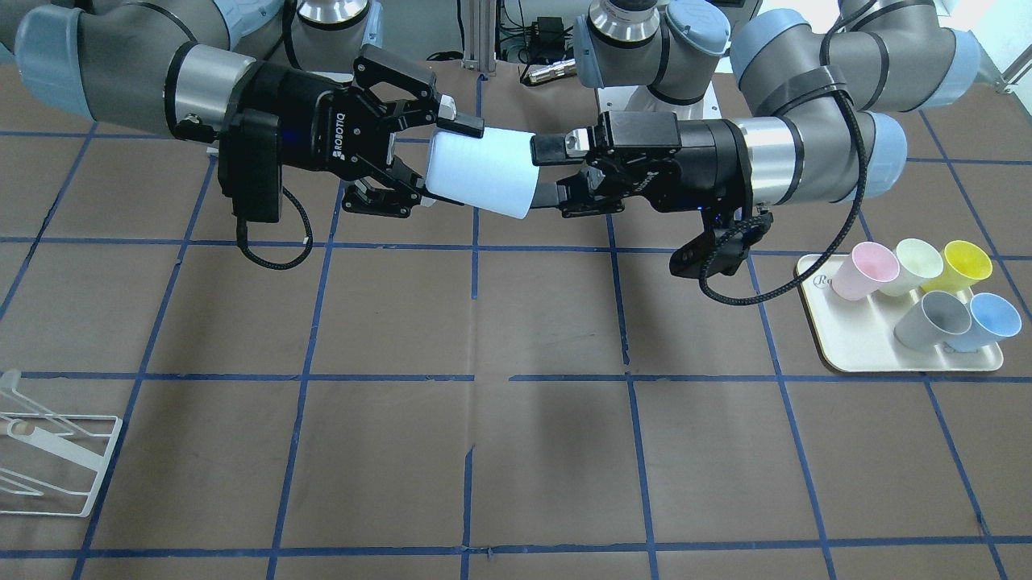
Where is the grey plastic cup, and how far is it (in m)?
(936, 314), 0.886 m
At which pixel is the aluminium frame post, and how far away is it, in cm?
(480, 16), 109.4 cm
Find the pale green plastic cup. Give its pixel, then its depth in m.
(917, 262), 0.930 m
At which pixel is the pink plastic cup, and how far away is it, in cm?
(869, 264), 92.9 cm
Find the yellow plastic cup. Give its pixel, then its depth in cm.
(964, 264), 93.7 cm
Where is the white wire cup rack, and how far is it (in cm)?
(85, 441), 77.3 cm
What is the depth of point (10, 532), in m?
0.715
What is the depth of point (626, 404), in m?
0.837
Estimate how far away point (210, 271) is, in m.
0.926
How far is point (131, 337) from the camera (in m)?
0.859
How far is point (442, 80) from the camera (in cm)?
117.2
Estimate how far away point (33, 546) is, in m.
0.710
